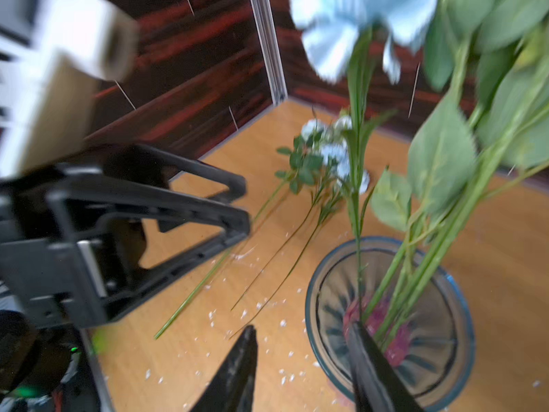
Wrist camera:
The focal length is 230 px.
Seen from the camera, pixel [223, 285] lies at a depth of 427 mm.
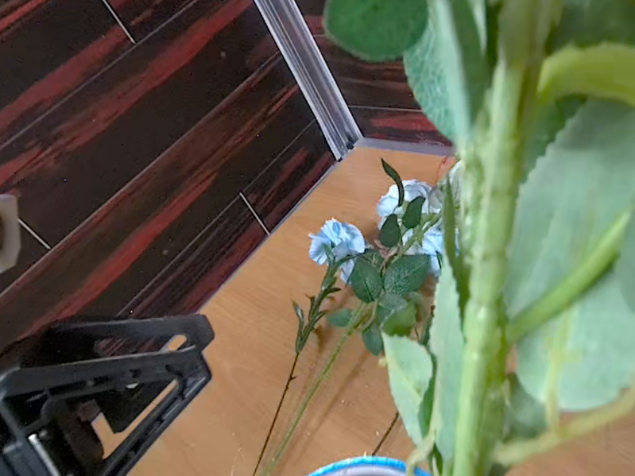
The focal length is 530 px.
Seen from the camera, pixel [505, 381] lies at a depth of 97 mm.
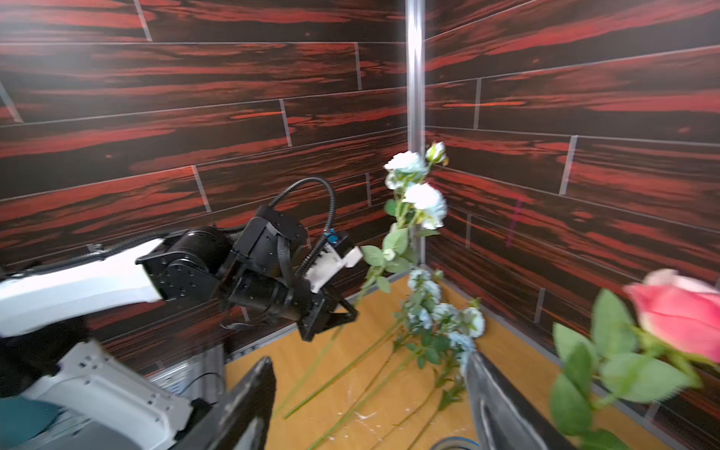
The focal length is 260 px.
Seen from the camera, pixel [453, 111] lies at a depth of 716 mm.
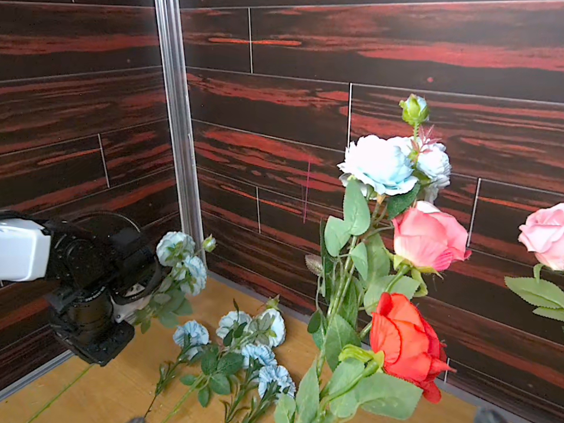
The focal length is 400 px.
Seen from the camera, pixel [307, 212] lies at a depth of 818 mm.
